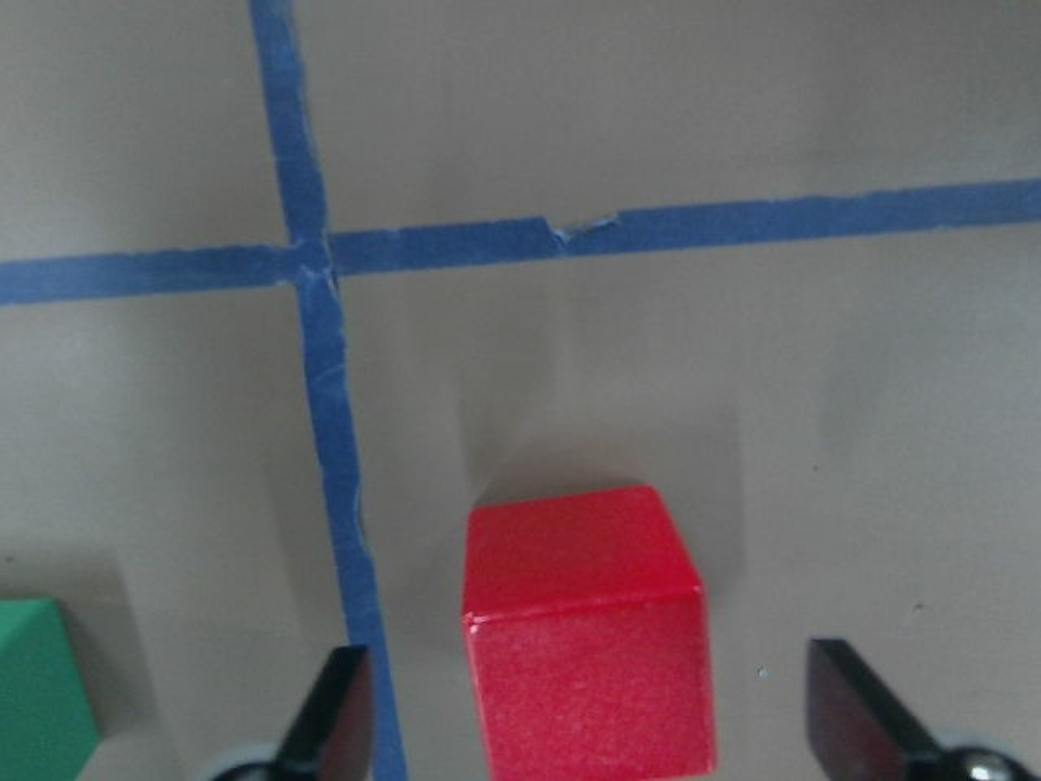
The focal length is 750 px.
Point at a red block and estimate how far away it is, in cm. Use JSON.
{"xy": [583, 597], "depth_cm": 15.3}
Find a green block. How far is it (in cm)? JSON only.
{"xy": [49, 733], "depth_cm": 18.7}
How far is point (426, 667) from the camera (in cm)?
20.8
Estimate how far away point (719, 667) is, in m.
0.21
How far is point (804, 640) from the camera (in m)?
0.21
